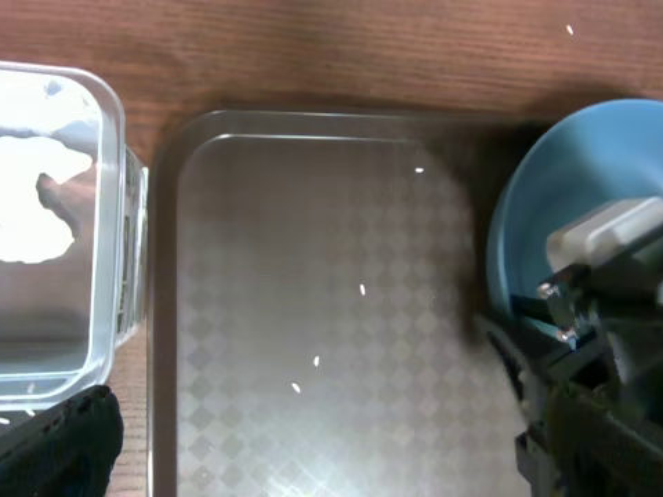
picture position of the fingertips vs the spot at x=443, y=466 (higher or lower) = higher
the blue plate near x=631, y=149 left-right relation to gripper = right
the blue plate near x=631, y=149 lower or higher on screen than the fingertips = higher
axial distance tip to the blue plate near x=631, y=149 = 23 centimetres
